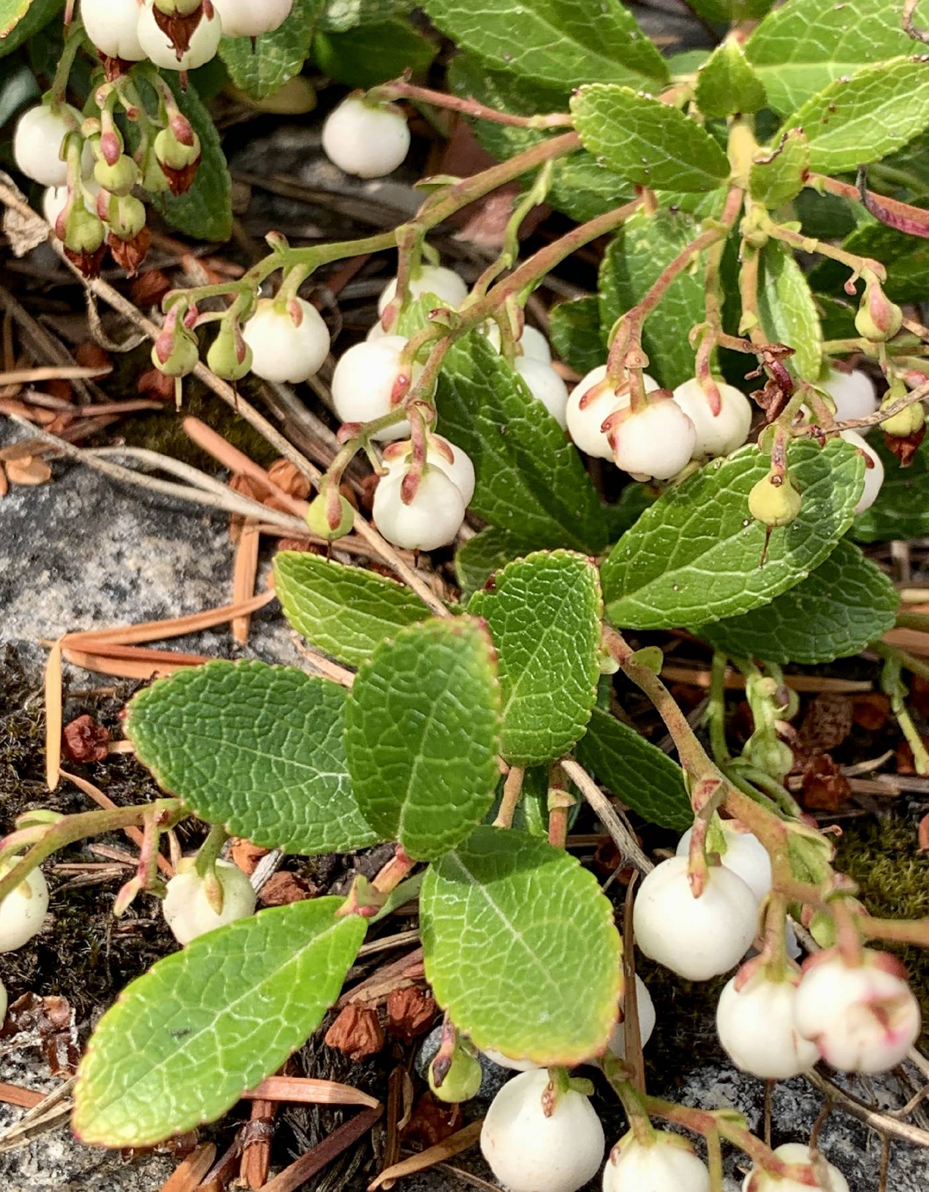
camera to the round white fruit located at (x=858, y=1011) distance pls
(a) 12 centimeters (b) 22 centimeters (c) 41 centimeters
(a) 12 centimeters

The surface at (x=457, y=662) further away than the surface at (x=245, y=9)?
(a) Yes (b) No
(b) No

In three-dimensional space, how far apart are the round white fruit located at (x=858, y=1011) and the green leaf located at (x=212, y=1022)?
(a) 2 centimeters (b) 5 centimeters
(b) 5 centimeters

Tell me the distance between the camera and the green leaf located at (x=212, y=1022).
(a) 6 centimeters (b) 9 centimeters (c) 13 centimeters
(c) 13 centimeters

